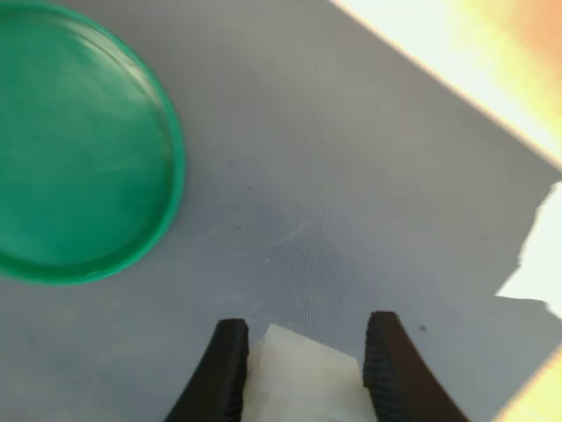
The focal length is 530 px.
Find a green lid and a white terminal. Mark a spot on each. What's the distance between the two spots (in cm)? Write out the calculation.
Green lid: at (75, 141), depth: about 16.7 cm
White terminal: at (303, 381), depth: about 10.5 cm
Difference across the image: about 8.8 cm
Depth difference = 16.7 - 10.5 = 6.2 cm
Total distance = sqrt(difference across the image^2 + depth difference^2) = sqrt(8.8^2 + 6.2^2) = 10.8 cm
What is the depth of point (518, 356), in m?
0.20
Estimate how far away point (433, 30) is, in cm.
16.6
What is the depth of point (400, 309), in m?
0.19
